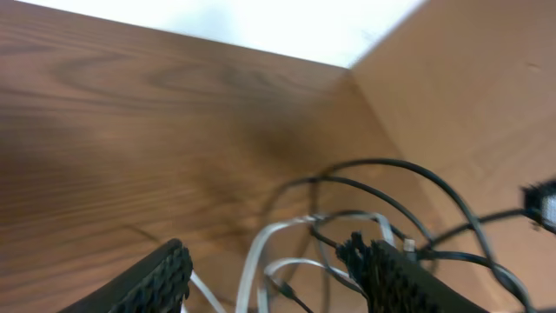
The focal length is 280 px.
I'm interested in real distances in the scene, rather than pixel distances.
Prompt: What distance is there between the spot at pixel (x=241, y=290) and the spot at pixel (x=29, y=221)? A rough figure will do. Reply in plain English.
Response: Measured point to point, the spot at pixel (x=241, y=290) and the spot at pixel (x=29, y=221) are 21 cm apart.

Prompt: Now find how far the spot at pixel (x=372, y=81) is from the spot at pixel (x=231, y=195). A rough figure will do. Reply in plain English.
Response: In the real scene, the spot at pixel (x=231, y=195) and the spot at pixel (x=372, y=81) are separated by 68 cm, point to point.

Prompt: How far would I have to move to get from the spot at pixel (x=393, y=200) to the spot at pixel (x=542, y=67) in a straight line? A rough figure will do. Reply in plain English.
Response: Going straight from the spot at pixel (x=393, y=200) to the spot at pixel (x=542, y=67) covers 44 cm.

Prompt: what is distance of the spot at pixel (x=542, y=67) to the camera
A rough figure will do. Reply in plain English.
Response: In camera coordinates, the spot at pixel (x=542, y=67) has a depth of 63 cm.

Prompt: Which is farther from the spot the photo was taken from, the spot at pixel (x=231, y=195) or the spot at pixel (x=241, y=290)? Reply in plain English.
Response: In terms of distance to the camera, between the spot at pixel (x=231, y=195) and the spot at pixel (x=241, y=290) the larger belongs to the spot at pixel (x=231, y=195).

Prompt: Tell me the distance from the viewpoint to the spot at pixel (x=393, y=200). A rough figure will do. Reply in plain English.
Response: Judging by eye, the spot at pixel (x=393, y=200) is 67 cm from the camera.

